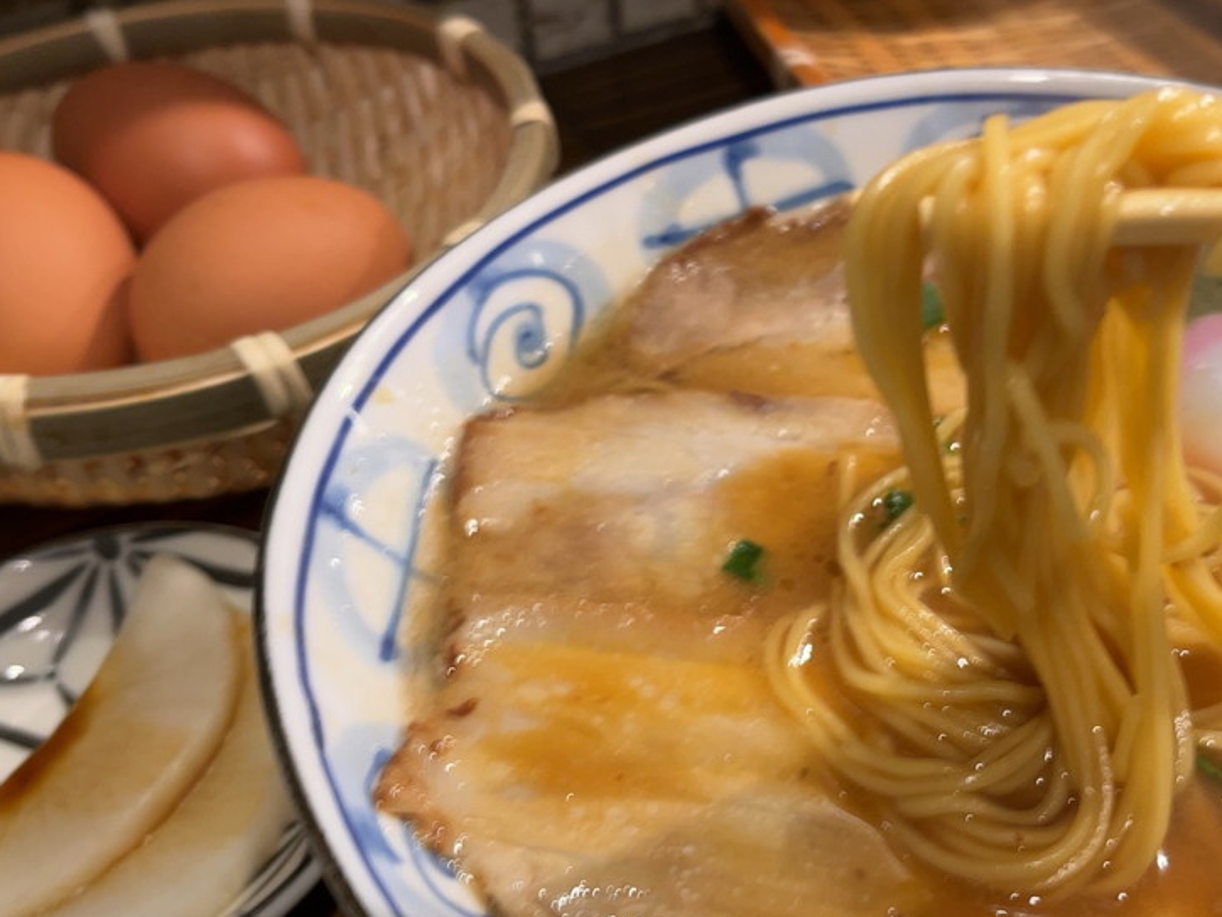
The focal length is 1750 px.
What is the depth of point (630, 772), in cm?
27.7
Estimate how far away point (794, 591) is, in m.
0.310
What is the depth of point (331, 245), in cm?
35.1
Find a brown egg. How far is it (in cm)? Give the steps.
Position in the image: (260, 262)
Edge pixels: (132, 304), (397, 222)
Apparent span = sqrt((397 - 132)^2 + (304 - 222)^2) = 277 px
Real span ≈ 5.5 cm
Depth = focal length * real span / apparent span = 1750 * 5.5 / 277 = 34.7 cm
